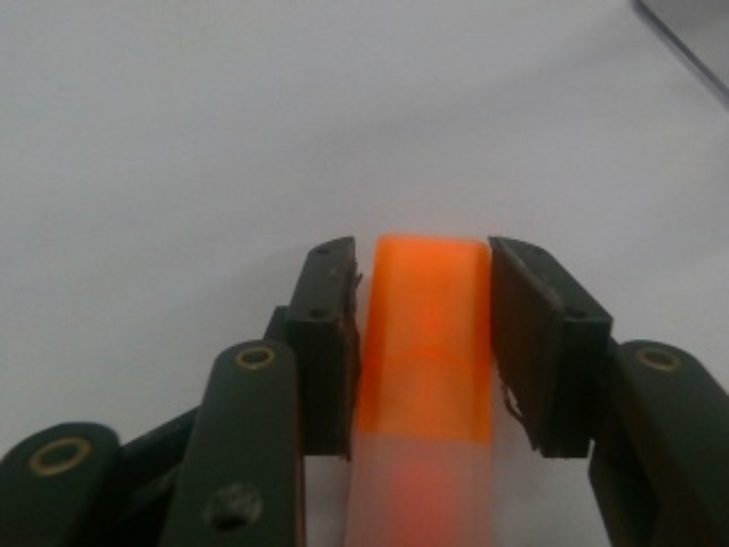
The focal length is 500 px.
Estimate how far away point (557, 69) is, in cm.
14.4
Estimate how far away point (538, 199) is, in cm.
12.5
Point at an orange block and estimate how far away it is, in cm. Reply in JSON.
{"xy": [431, 331], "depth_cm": 8.5}
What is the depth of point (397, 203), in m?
0.12
